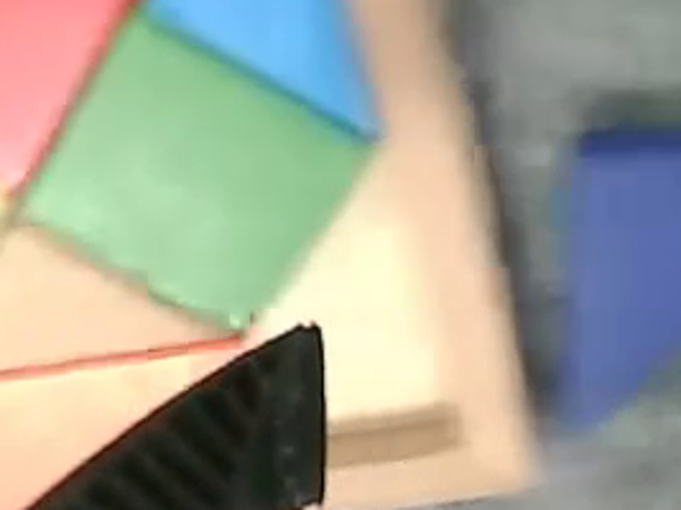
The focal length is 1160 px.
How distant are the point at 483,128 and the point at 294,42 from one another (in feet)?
0.10

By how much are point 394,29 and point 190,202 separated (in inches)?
1.53

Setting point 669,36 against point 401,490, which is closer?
point 669,36

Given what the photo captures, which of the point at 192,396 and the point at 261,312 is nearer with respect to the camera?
the point at 192,396

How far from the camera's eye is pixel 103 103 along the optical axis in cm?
15.5

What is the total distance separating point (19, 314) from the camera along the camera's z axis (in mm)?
171

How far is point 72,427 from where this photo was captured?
18.0 cm

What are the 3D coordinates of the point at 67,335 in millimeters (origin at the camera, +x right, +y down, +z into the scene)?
(-40, 12, 172)

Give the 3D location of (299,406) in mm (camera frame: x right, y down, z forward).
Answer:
(-4, 15, 119)

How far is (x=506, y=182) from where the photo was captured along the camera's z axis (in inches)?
6.43

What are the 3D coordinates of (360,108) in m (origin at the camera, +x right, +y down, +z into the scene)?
(0.003, -0.019, 0.152)

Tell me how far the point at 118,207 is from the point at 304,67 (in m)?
0.03

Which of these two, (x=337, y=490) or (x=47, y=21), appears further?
(x=337, y=490)

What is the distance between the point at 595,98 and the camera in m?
0.16

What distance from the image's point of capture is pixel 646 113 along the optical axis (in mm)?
156

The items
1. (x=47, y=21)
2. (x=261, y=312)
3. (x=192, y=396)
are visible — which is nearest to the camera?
(x=192, y=396)

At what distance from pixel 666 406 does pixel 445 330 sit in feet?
0.13

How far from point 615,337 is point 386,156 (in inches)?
1.83

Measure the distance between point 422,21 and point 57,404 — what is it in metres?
0.08

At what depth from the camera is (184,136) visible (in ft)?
0.52

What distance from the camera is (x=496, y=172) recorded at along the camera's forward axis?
163 mm

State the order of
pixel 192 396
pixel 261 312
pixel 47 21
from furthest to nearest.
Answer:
pixel 261 312
pixel 47 21
pixel 192 396

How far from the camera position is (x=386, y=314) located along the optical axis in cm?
17.2
